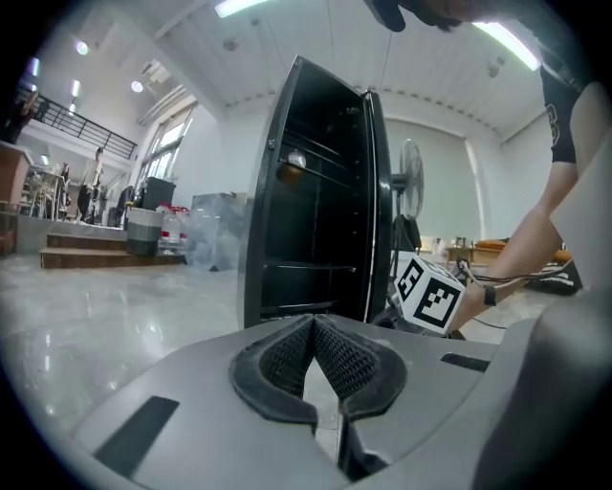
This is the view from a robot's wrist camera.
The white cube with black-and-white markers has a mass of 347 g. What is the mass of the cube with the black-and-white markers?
347 g

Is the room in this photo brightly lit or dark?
Brightly lit

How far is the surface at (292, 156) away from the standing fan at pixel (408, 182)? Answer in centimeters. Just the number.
129

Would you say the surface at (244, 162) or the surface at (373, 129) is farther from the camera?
surface at (244, 162)

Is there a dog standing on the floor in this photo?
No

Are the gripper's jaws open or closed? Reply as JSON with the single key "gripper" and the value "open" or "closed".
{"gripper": "closed"}

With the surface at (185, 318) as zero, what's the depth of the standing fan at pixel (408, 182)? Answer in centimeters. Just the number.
73

